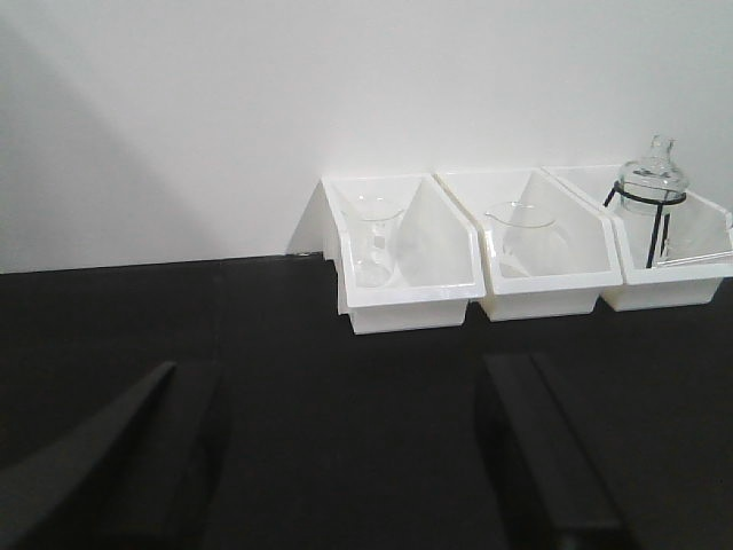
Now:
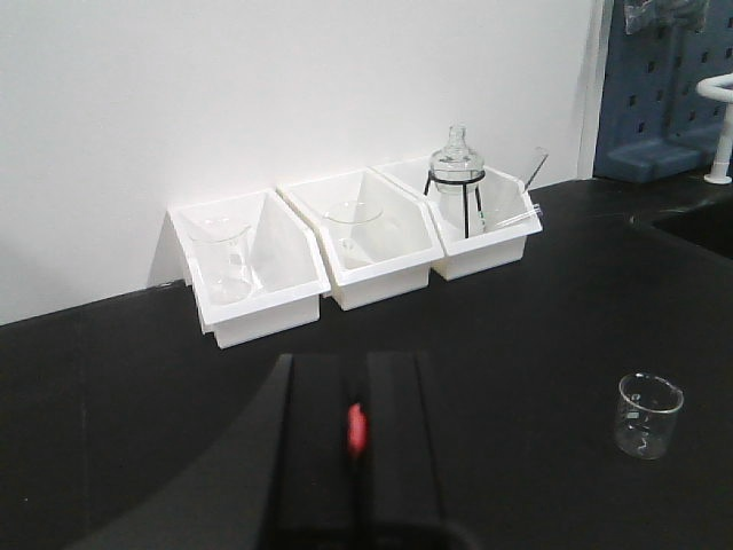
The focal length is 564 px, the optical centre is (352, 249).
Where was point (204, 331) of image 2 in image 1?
[340, 312]
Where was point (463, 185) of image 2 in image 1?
[658, 205]
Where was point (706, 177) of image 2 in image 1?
out of view
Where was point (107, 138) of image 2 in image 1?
[278, 95]
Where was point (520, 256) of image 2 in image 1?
[708, 299]
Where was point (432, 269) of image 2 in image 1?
[600, 296]
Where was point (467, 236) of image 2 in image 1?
[650, 266]
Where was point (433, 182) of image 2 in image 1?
[619, 196]
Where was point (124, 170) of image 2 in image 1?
[287, 130]
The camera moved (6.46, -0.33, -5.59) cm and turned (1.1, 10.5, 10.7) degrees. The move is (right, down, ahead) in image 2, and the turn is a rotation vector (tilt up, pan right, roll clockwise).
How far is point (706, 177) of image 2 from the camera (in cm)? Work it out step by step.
Match in image 1: out of view, so can't triangulate
Depth by eye: about 104.3 cm
